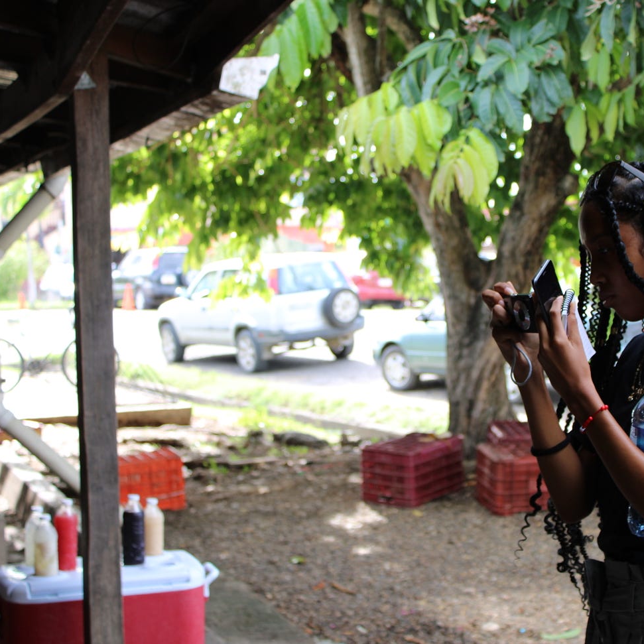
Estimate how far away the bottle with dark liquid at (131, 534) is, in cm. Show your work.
Edge pixels: (132, 494), (133, 565)
True size ≈ 28.8 cm
Size in the image = √((133 - 132)² + (565 - 494)²) = 71 px
Focal length ≈ 910 px
Distance from the camera = focal length · true size / size in the image = 910 · 28.8 / 71 = 369.1 cm
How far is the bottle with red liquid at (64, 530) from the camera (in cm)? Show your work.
Edge pixels: (63, 499), (70, 570)
True size ≈ 28.8 cm
Size in the image = √((70 - 63)² + (570 - 499)²) = 71 px
Distance from the camera = focal length · true size / size in the image = 910 · 28.8 / 71 = 369.1 cm
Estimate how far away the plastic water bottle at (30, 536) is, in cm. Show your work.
Edge pixels: (36, 505), (26, 565)
True size ≈ 24.0 cm
Size in the image = √((36 - 26)² + (565 - 505)²) = 61 px
Distance from the camera = focal length · true size / size in the image = 910 · 24.0 / 61 = 358.0 cm
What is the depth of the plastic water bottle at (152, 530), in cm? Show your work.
Edge pixels: (153, 497), (153, 555)
True size ≈ 24.5 cm
Size in the image = 555 - 497 = 58 px
Distance from the camera = focal length · true size / size in the image = 910 · 24.5 / 58 = 384.4 cm
